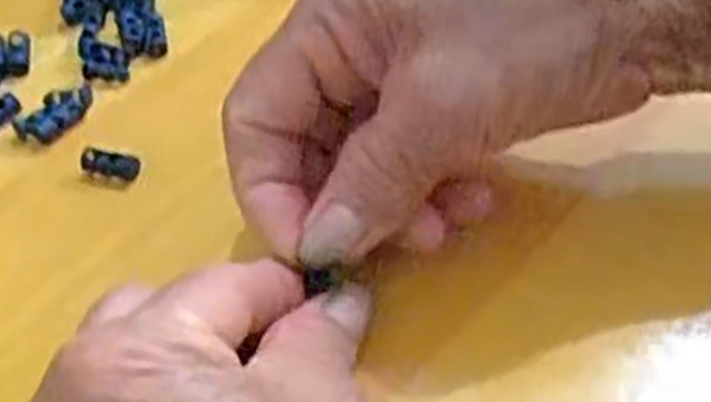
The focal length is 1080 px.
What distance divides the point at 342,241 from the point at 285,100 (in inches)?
1.55

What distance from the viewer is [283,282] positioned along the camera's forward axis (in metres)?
0.280

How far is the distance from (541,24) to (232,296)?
9.8 centimetres

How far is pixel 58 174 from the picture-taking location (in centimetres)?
35.6

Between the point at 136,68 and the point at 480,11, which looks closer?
the point at 480,11

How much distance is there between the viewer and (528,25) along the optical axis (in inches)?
10.07

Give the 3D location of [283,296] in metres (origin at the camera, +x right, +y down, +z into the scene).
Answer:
(-0.018, 0.024, 0.277)

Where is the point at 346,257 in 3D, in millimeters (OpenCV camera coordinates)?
(-2, 15, 281)

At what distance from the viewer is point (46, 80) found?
385 millimetres

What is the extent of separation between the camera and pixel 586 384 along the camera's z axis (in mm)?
277

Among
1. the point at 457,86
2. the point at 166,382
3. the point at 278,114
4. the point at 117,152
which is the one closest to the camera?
the point at 166,382

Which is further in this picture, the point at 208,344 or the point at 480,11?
the point at 480,11

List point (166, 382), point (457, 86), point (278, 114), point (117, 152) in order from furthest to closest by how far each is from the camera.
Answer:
1. point (117, 152)
2. point (278, 114)
3. point (457, 86)
4. point (166, 382)

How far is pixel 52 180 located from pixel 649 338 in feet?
0.643

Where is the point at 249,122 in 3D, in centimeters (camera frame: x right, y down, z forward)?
(-2.8, -2.0, 28.4)

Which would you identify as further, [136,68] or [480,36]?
[136,68]

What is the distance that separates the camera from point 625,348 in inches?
11.10

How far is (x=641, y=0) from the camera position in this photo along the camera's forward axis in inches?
10.11

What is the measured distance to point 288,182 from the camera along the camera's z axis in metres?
0.287

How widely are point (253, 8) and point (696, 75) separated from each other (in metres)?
0.182

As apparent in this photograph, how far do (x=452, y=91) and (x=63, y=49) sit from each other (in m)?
0.194

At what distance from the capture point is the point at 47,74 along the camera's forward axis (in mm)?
387

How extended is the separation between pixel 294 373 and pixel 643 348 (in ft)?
0.321
